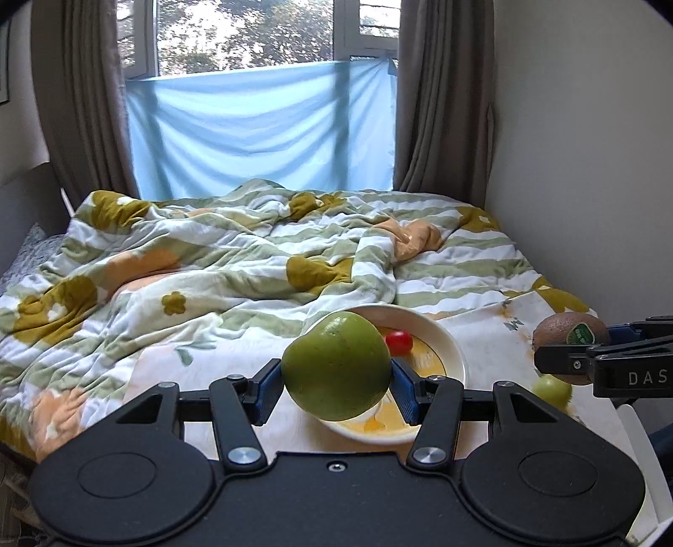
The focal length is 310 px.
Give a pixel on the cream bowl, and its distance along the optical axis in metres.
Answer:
[457, 357], 0.347 metres

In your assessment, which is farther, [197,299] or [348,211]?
[348,211]

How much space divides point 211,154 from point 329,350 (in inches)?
59.08

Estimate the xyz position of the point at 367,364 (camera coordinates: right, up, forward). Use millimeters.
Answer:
(12, -28, 124)

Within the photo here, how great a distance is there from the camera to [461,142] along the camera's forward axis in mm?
1254

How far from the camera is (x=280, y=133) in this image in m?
1.311

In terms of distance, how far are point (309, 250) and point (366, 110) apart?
0.857m

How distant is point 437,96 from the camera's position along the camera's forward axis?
1.097m

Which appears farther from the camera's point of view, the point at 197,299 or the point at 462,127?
the point at 462,127

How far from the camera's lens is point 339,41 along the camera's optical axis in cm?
107.5

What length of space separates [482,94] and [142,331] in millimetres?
1516

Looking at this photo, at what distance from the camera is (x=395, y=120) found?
1.242m

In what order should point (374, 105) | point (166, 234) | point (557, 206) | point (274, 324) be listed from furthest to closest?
point (374, 105) → point (557, 206) → point (166, 234) → point (274, 324)

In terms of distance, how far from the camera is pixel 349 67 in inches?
45.58

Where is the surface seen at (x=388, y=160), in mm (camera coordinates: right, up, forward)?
(265, 674, 1479)

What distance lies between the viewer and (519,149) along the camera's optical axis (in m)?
1.004

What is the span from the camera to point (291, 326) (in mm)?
679

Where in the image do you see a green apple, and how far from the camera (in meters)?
(336, 365), 0.121 meters

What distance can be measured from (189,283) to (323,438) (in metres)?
0.582
